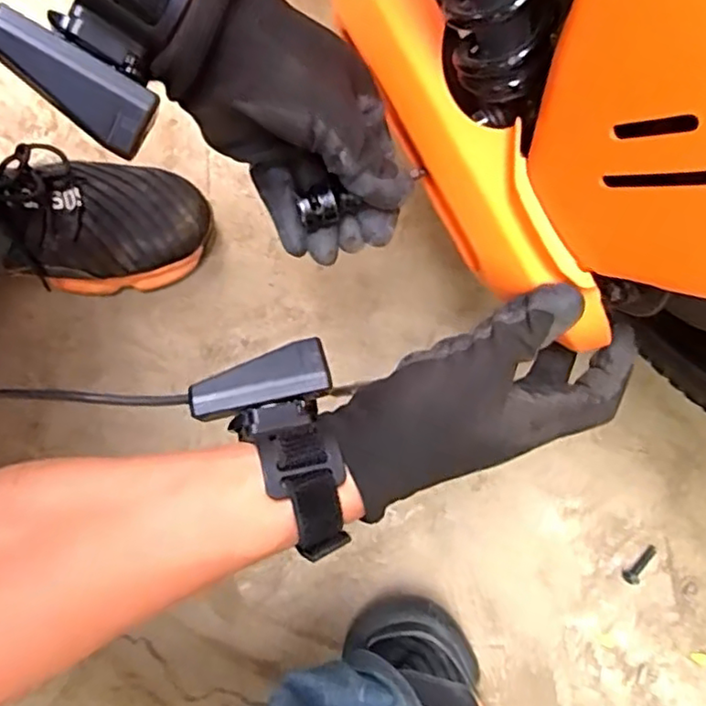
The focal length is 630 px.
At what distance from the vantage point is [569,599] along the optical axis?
47.3 cm

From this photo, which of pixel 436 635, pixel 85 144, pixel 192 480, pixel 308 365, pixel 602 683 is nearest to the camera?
pixel 192 480

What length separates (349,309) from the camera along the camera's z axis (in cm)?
52.5

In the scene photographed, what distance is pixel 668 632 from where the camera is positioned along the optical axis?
469 millimetres

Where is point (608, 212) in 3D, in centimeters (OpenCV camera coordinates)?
(10.1, -5.6, 24.9)

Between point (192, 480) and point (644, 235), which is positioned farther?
point (192, 480)

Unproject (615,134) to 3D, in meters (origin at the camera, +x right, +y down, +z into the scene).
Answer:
(0.095, -0.079, 0.227)

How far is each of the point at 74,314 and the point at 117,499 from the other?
310 millimetres

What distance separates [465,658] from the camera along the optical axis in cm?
42.0

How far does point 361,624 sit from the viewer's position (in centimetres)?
43.7

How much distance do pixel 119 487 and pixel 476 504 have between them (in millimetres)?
300

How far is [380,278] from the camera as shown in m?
0.527

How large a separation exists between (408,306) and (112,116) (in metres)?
0.301

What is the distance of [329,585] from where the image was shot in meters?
0.463

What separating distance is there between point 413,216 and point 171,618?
14.40 inches

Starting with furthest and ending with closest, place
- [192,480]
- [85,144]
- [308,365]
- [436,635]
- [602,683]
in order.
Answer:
[85,144]
[602,683]
[436,635]
[308,365]
[192,480]

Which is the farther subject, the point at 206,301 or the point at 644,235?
the point at 206,301

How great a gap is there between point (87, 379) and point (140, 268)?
10.0 cm

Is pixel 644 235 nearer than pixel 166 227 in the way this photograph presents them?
Yes

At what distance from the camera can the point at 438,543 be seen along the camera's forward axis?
1.553ft

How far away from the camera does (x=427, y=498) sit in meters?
0.479

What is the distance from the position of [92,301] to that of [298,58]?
1.049ft

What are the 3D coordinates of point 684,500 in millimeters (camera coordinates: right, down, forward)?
(259, 115, 491)
